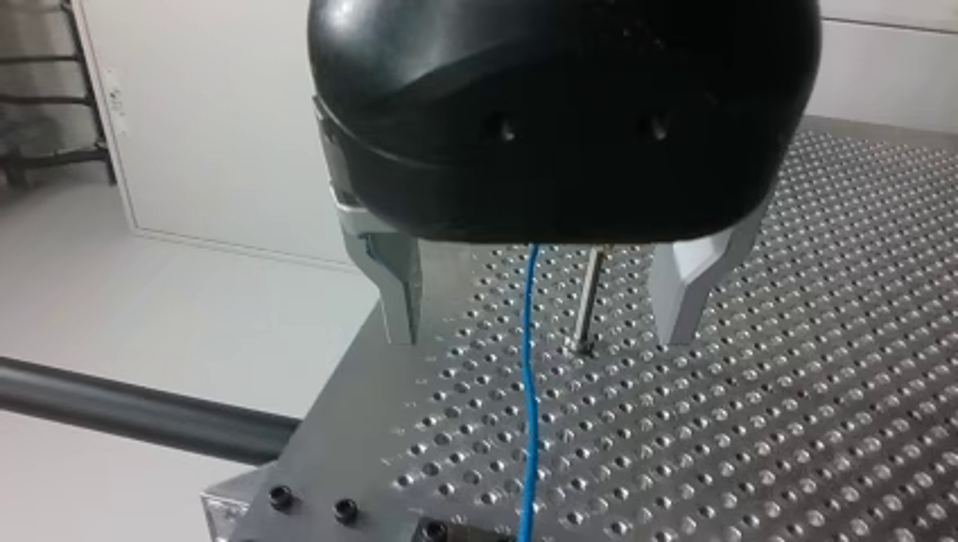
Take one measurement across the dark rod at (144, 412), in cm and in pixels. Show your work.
True size ≈ 2.7 cm
Opposite edges: (139, 439), (149, 390)
Size in the image = sqrt((149 - 139)^2 + (439 - 390)^2) = 50 px
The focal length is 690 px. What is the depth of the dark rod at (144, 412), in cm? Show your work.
Distance from the camera = focal length * true size / size in the image = 690 * 2.7 / 50 = 37.3 cm
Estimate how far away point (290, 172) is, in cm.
156.2
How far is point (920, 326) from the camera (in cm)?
46.1
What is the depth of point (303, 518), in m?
0.30
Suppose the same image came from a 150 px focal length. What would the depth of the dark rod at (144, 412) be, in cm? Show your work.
Distance from the camera = focal length * true size / size in the image = 150 * 2.7 / 50 = 8.1 cm
